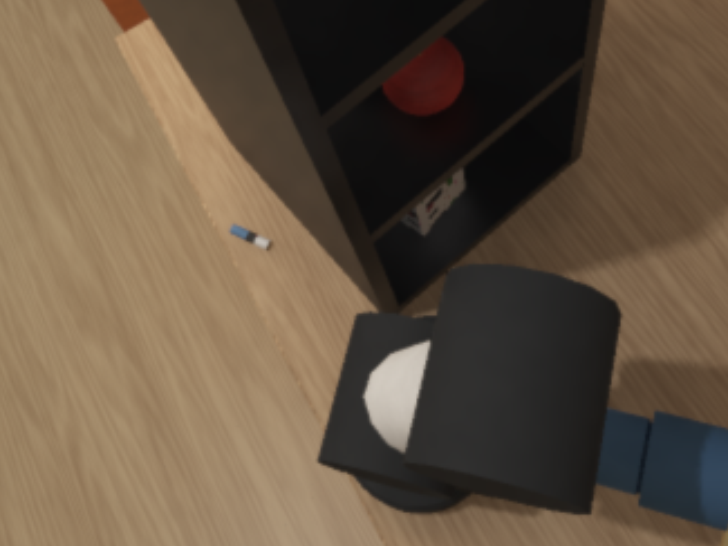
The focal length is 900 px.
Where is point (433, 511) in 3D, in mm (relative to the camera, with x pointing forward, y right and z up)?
(779, 57, -197)

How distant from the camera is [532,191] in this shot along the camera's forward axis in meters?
0.86

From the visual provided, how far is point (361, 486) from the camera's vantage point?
781 millimetres

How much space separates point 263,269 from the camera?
0.89 meters

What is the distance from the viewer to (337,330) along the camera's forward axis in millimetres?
859

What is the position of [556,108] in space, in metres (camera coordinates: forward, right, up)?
(0.798, 0.172, 0.147)

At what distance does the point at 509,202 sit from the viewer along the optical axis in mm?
856

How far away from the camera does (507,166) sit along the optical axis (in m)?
0.87

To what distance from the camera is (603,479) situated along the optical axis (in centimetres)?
64.3

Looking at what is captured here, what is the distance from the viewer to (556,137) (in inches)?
33.35

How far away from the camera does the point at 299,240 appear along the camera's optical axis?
2.928ft
